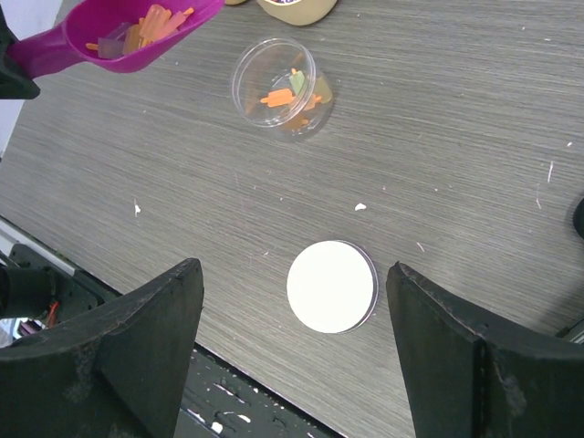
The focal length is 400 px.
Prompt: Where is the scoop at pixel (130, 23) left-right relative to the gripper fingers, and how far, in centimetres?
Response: left: 13.3

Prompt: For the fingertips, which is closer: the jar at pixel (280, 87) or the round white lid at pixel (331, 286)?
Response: round white lid

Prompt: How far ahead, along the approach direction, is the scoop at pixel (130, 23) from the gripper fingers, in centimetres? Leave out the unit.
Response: 24.2

